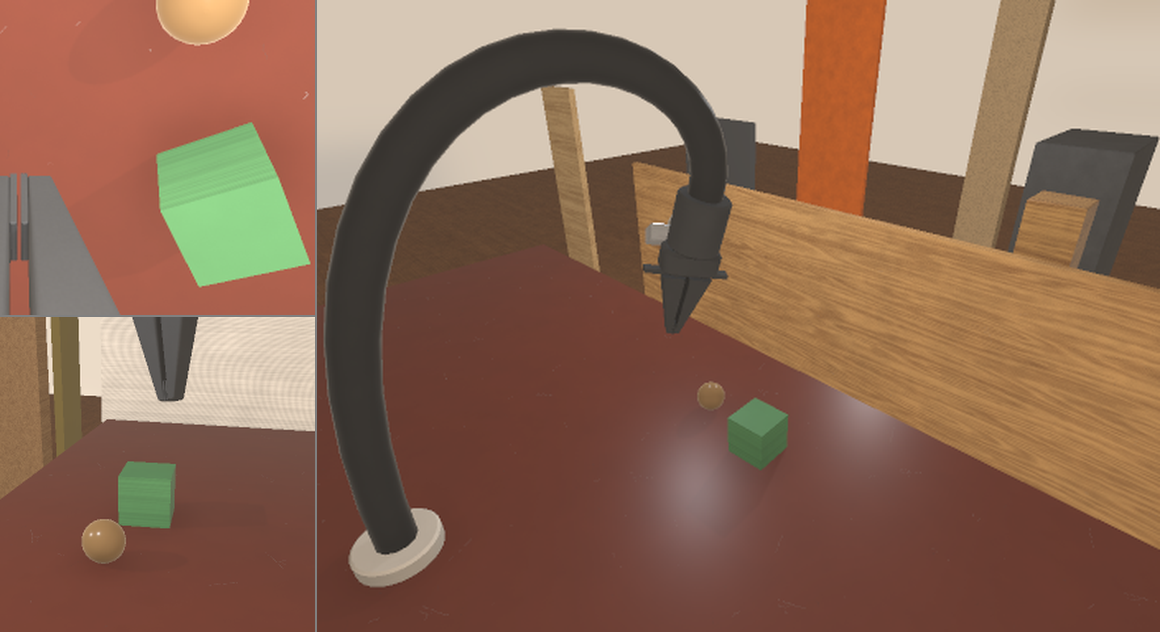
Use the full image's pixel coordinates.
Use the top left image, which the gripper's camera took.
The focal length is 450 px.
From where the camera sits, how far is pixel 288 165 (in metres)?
0.307

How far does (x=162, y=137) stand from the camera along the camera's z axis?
11.55 inches

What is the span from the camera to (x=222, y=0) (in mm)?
211

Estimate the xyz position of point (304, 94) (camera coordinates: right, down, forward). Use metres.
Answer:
(0.078, -0.037, 0.283)

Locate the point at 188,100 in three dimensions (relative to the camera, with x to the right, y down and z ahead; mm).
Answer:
(16, -35, 281)

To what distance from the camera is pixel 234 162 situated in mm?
262

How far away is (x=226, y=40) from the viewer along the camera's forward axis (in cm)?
26.3

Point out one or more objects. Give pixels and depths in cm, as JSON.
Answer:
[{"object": "cube", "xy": [228, 208], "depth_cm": 25.0}]

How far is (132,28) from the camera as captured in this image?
0.839ft

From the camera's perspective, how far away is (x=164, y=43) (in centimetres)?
26.2

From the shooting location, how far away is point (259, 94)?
0.281 m
